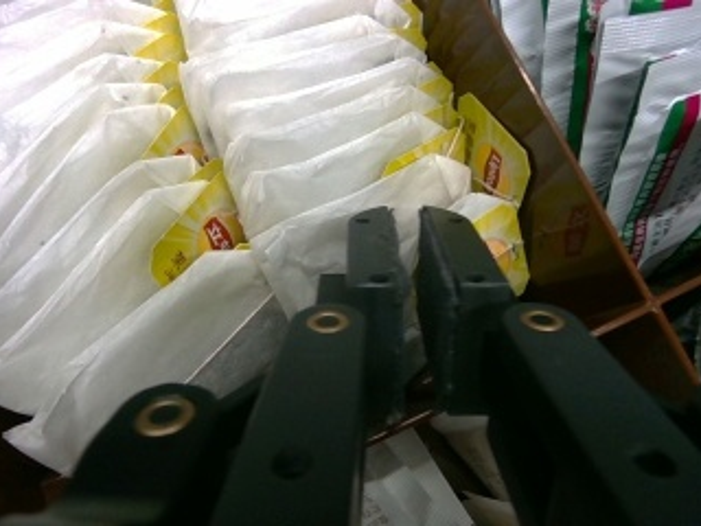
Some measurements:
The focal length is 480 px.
distance from camera to pixel column 147, row 318: 9.5cm
white tea bag pixel: column 318, row 248
